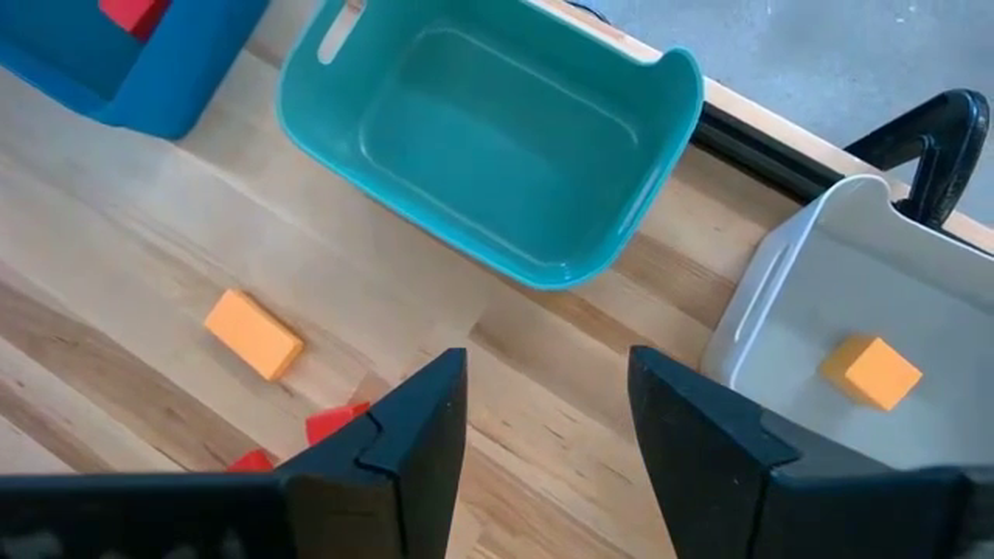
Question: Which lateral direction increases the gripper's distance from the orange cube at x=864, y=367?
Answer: left

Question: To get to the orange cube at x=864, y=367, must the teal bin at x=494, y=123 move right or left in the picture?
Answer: right

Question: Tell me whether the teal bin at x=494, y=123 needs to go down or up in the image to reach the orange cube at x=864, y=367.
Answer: down

